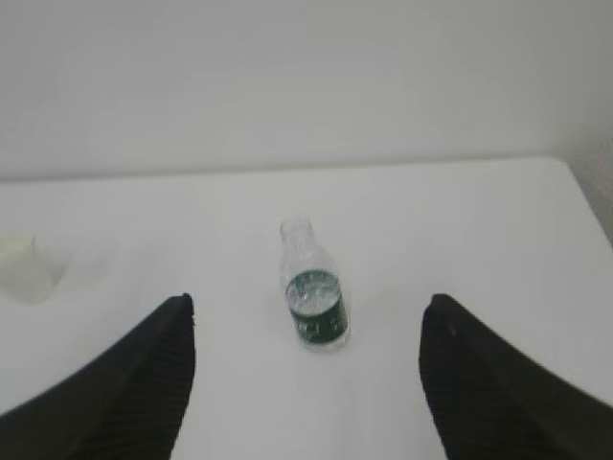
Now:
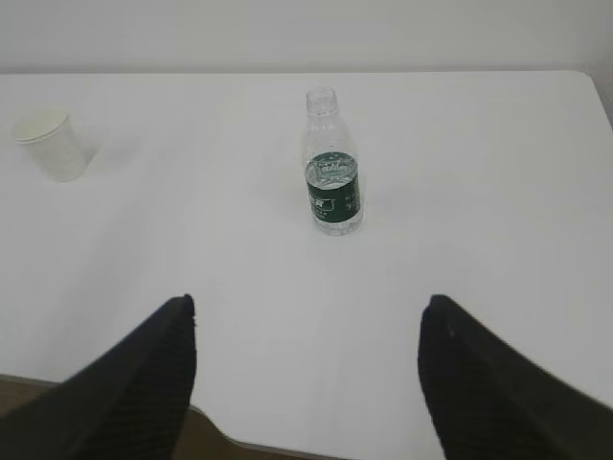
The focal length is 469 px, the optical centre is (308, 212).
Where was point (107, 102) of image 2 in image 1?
[79, 210]
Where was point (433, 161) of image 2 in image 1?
[419, 262]
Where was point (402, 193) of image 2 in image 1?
[390, 301]
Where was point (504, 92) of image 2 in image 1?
[483, 182]
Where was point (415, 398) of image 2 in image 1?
out of view
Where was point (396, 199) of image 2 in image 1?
[384, 309]
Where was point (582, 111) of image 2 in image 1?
[564, 200]
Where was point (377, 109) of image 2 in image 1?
[357, 205]
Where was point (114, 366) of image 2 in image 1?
on the gripper
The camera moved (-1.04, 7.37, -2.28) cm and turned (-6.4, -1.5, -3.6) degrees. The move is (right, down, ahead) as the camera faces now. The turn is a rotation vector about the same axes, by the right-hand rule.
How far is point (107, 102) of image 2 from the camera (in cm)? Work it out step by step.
Match in image 1: (79, 210)
Lens distortion: small
With the camera's turn undone = (79, 210) rotated by (6.4, 1.5, 3.6) degrees = (94, 144)
Disparity in y = 144 - 102 = 42 px
Pixels from centre = 144 - 212 = -68 px
Depth = (focal length × move down - pixels from centre × move ahead) / disparity = (469 × 7.37 - (-68) × (-2.28)) / 42 = (3456.53 - 155.04) / 42 = 3301.49 / 42 = 78.6 cm
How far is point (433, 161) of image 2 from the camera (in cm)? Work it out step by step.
Match in image 1: (419, 262)
Lens distortion: small
With the camera's turn undone = (419, 262) rotated by (6.4, 1.5, 3.6) degrees = (430, 217)
Disparity in y = 217 - 161 = 56 px
Pixels from centre = 217 - 212 = 5 px
Depth = (focal length × move down - pixels from centre × move ahead) / disparity = (469 × 7.37 - 5 × (-2.28)) / 56 = (3456.53 - (-11.4)) / 56 = 3467.93 / 56 = 61.9 cm
